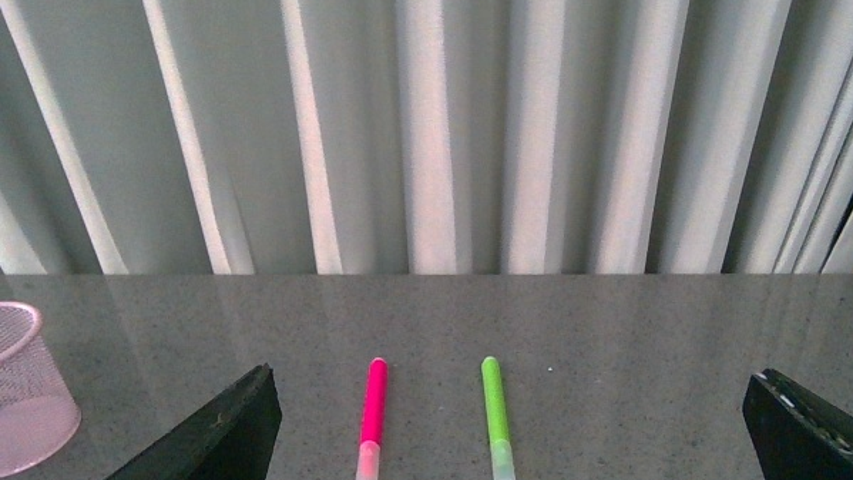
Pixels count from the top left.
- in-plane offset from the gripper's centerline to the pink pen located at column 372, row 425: Left: 7.4 cm; down: 26.4 cm.
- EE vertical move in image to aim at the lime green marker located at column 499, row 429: Down.
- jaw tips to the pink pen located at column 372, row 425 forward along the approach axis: 24.0 cm.
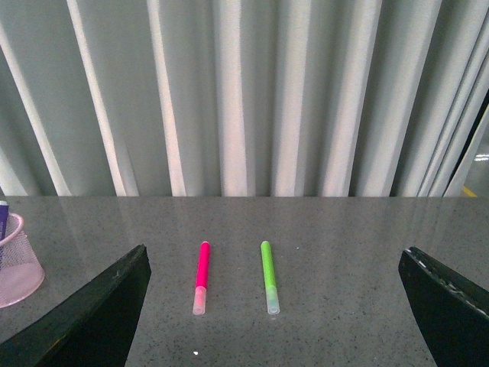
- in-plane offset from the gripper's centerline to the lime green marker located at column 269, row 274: Right: 2.7 cm; down: 26.5 cm.
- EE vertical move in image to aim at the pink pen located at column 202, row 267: Down.
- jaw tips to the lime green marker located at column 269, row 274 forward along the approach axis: 24.6 cm.
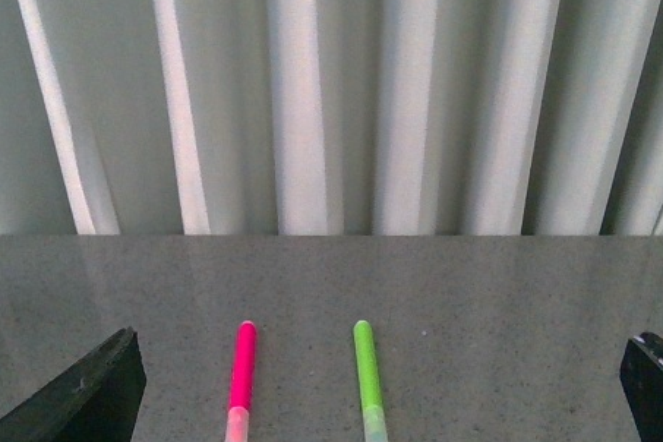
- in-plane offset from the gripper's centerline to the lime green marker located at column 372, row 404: Right: 2.6 cm; down: 26.5 cm.
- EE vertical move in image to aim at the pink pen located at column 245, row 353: Down.
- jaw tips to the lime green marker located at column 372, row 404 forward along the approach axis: 22.8 cm.
